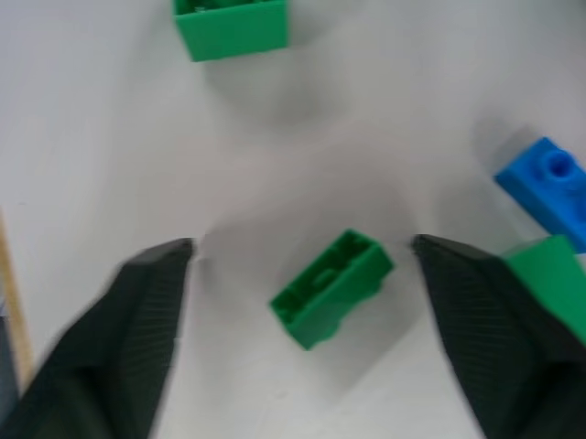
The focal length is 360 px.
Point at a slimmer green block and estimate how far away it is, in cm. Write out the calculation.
Position in the image: (346, 274)
Edge pixels: (288, 331), (378, 243)
Apparent span = sqrt((378 - 288)**2 + (331 - 243)**2) = 126 px
Real span ~ 3.0 cm
Distance = focal length * real span / apparent span = 360 * 3.0 / 126 = 8.6 cm
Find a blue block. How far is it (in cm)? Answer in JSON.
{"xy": [544, 178], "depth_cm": 9.8}
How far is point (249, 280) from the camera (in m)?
0.102
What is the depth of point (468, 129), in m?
0.111
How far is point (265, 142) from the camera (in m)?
0.109
